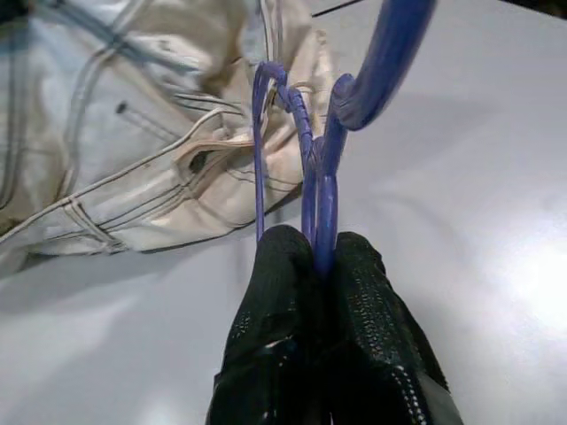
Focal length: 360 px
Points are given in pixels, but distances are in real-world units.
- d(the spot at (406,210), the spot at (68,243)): 9.2 in
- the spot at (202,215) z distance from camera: 10.1 in
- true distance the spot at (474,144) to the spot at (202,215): 7.9 in
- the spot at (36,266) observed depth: 11.5 in
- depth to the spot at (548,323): 6.3 in
